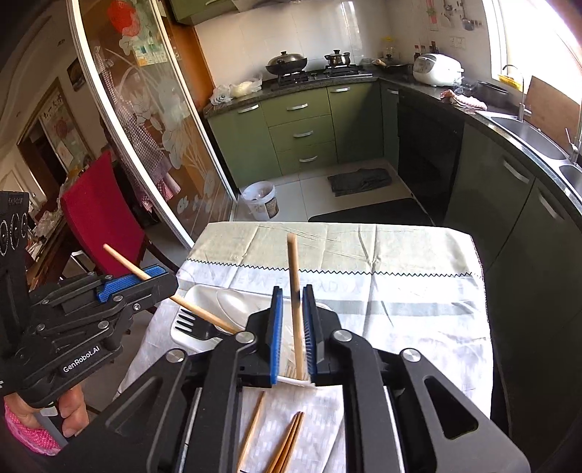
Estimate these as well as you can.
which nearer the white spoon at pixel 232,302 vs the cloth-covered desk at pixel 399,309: The white spoon.
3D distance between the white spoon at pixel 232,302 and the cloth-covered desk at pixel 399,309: 9 inches.
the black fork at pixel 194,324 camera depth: 7 inches.
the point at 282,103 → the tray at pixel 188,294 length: 59 inches.
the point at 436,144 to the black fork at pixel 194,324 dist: 47 inches.
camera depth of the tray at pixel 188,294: 8 inches.
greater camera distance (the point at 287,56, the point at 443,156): The point at 287,56.
